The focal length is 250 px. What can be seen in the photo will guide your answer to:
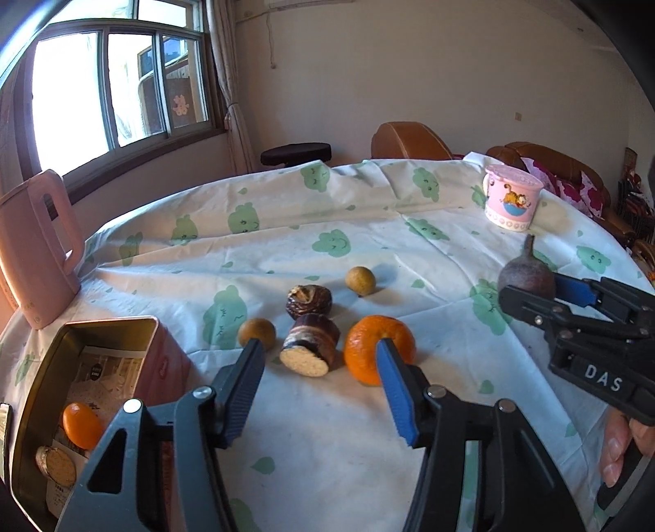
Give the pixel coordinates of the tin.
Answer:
(102, 339)

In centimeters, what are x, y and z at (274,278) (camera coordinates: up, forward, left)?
(0.2, 24.2, 4.5)

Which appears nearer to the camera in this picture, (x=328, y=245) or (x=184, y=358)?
(x=184, y=358)

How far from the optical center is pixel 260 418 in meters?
0.136

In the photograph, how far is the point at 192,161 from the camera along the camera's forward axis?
149.5 cm

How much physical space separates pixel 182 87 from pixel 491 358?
7.698 ft

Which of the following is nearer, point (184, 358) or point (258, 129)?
point (184, 358)

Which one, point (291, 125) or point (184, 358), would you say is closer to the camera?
point (184, 358)

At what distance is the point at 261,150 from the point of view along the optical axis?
221.5 centimetres

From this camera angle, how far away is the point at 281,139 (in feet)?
7.047

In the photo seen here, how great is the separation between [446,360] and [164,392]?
0.193 metres

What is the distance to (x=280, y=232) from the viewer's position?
316 mm

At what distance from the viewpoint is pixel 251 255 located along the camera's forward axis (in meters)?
0.284

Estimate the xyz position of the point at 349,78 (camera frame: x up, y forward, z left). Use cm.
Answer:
(183.8, 172.3, -26.3)

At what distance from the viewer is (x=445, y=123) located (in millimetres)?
1836

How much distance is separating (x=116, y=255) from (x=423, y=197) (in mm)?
489

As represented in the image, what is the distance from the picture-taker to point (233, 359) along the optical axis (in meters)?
0.171

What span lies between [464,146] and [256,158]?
2091 millimetres

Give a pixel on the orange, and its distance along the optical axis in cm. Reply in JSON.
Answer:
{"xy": [368, 348], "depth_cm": 14.0}
